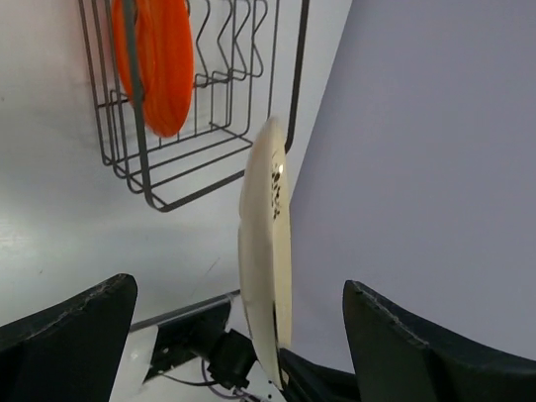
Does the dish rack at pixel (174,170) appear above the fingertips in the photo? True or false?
true
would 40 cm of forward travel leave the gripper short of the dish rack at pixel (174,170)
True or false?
false
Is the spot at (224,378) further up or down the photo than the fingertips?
down
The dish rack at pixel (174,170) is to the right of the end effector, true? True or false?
false
